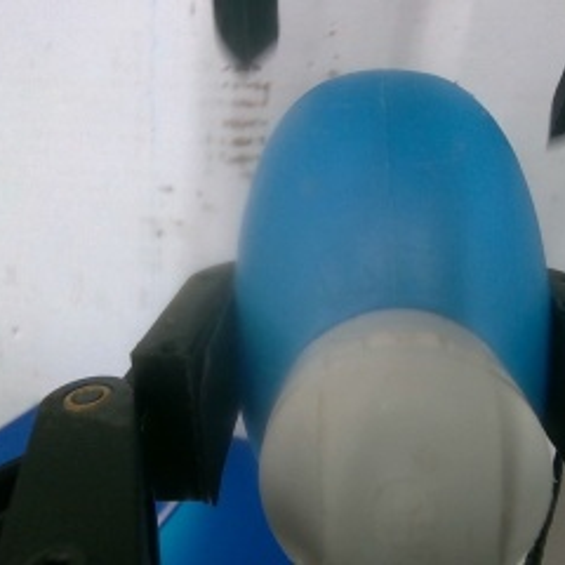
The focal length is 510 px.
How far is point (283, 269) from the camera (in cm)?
8.4
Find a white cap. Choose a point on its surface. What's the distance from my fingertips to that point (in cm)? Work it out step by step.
Where the fingertips would meet: at (375, 316), depth ~ 11.4 cm
White cap: at (406, 476), depth ~ 5.8 cm
Ahead = object depth - fingertip depth = 5.8 - 11.4 = -5.6 cm
Right of the fingertips ~ -0.1 cm
Down from the fingertips ~ 1.4 cm
Total distance = sqrt(ahead**2 + right**2 + down**2) = sqrt((-5.6)**2 + (-0.1)**2 + 1.4**2) = 5.8 cm
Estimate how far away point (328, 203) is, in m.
0.083
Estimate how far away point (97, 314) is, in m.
0.375
